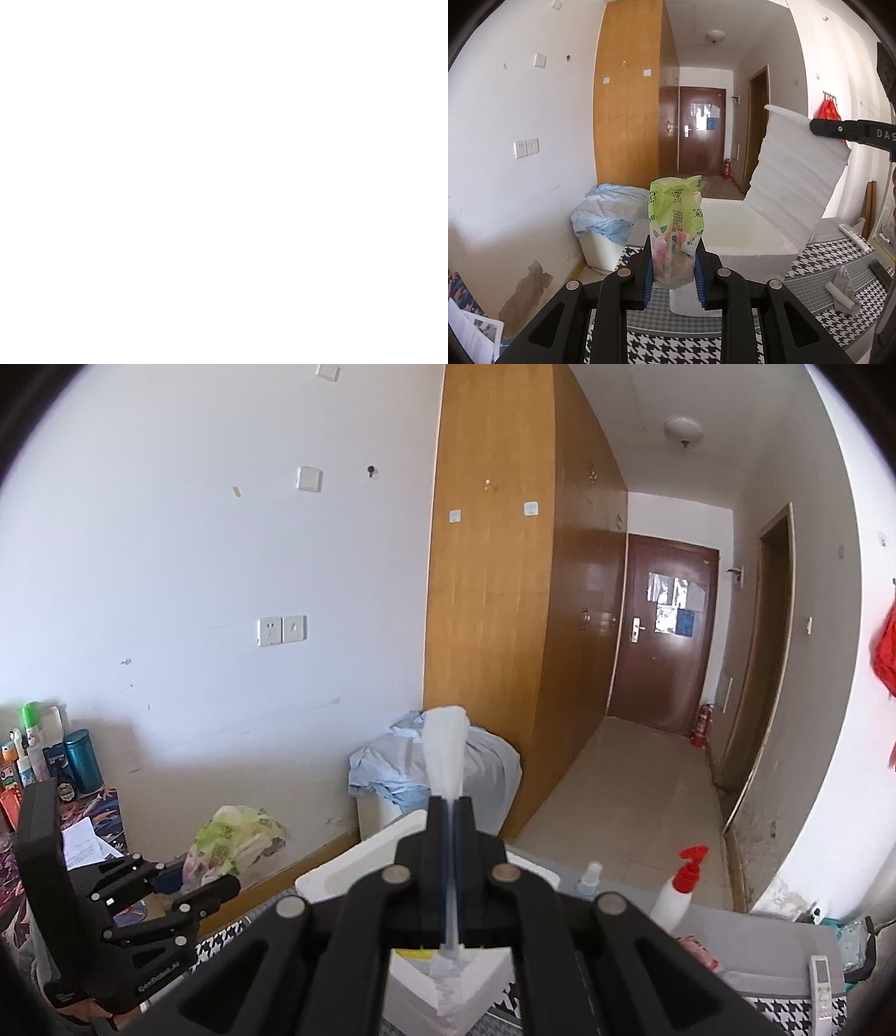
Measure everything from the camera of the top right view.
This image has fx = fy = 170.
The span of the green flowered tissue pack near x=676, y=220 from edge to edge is three centimetres.
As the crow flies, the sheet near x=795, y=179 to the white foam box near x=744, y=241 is twenty-one centimetres.
